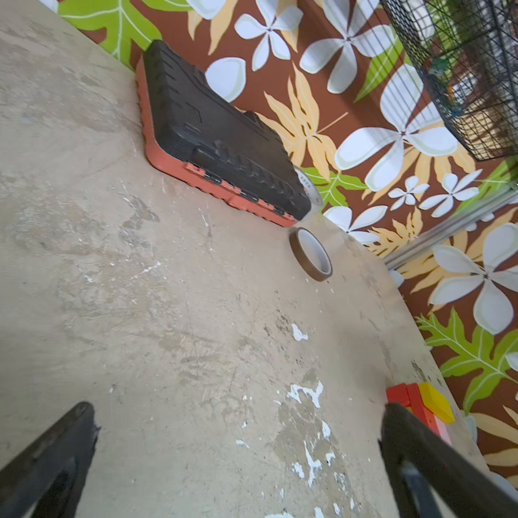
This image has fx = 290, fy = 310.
Question: If this photo were rotated a quarter turn clockwise, which part would the yellow block at pixel 437,403 end up in, bottom or top?
Answer: Bottom

Question: If the yellow block at pixel 437,403 were mistakenly moved to exactly where the tape roll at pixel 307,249 is, would it shift to the left or right?
Answer: Left

Question: If the tape roll switched sides relative to the gripper, would it end up on the camera's left?
Answer: Yes

